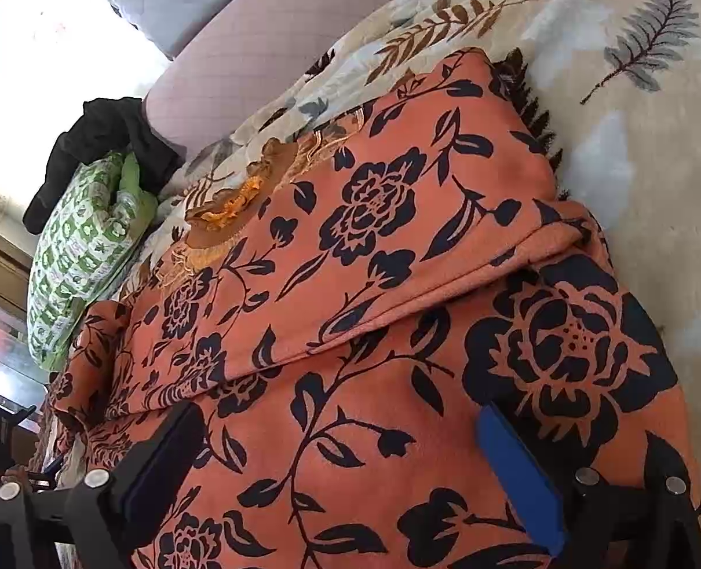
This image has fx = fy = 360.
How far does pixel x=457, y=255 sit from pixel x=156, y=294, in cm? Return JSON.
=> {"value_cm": 34.8}
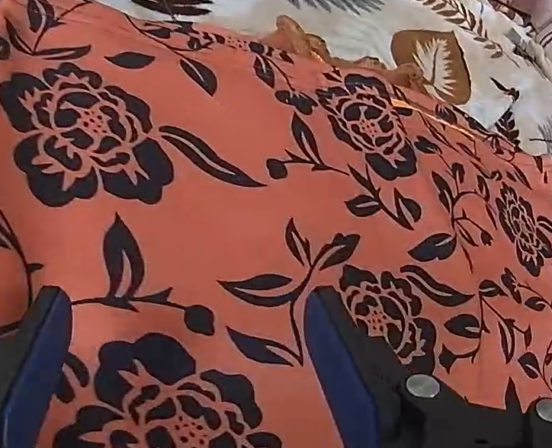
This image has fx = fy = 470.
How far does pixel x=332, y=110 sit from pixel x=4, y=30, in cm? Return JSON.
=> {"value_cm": 18.6}
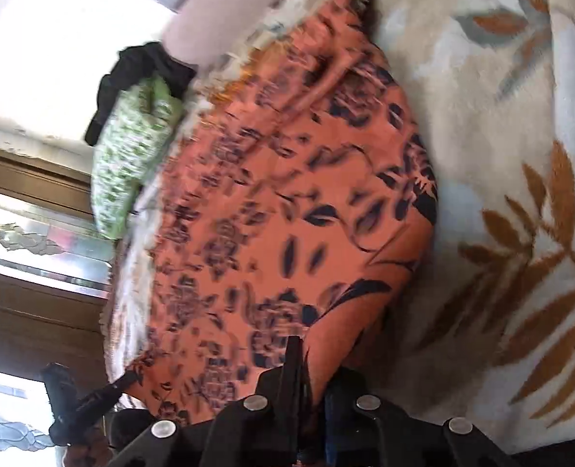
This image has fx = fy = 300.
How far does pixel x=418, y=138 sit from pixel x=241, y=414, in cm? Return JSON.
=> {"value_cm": 17.3}
